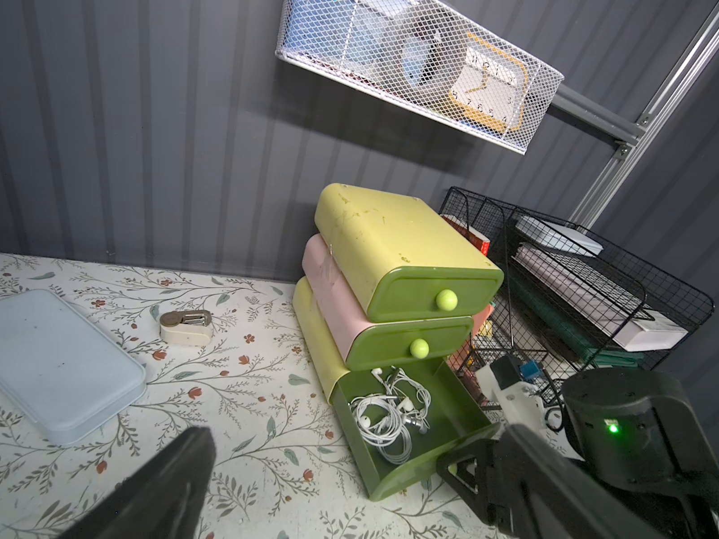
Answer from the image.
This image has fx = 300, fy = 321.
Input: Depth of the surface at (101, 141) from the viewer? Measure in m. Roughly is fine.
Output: 0.43 m
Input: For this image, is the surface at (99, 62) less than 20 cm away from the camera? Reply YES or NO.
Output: NO
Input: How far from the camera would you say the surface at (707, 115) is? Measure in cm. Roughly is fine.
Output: 60 cm
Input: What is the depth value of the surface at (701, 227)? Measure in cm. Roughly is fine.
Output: 59 cm
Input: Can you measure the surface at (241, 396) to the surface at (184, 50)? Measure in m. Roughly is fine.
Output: 0.44 m
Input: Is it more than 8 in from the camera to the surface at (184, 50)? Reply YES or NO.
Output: YES
